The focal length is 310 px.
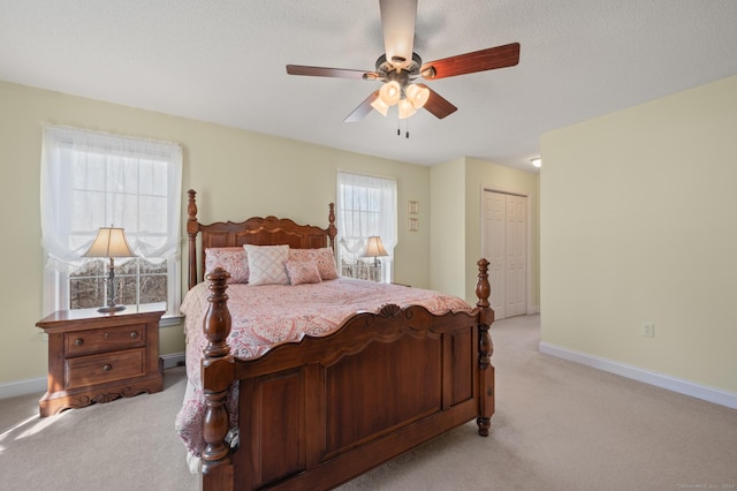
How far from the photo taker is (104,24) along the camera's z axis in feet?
6.17

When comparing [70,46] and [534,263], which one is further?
[534,263]

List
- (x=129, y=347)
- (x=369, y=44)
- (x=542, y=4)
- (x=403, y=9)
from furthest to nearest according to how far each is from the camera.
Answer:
(x=129, y=347)
(x=369, y=44)
(x=542, y=4)
(x=403, y=9)

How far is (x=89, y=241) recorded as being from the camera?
2811 mm

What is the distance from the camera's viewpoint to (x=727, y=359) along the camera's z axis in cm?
244

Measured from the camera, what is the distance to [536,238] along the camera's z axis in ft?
18.3

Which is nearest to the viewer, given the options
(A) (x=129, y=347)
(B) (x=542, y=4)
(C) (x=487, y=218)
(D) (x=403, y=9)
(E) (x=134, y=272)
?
(D) (x=403, y=9)

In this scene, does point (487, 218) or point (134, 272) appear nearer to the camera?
point (134, 272)

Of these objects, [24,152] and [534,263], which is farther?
[534,263]

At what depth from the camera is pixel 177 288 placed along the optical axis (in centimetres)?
319

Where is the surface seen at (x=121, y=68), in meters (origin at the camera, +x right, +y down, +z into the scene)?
(-1.84, -1.31, 2.34)

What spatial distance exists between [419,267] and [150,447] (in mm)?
3873

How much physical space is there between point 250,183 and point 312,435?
2.91m

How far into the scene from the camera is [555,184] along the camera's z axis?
3605mm

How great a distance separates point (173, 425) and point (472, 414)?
78.2 inches

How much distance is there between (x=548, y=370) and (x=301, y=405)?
8.97ft

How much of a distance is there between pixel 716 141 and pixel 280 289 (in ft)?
12.2

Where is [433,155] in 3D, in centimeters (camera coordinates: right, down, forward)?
(93, -129, 450)

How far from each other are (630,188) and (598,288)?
3.35 feet

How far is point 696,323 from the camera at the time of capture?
8.54 ft

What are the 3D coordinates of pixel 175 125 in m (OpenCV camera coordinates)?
(-1.96, -1.22, 3.20)

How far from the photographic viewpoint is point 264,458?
1.28 meters

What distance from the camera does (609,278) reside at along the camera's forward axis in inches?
124
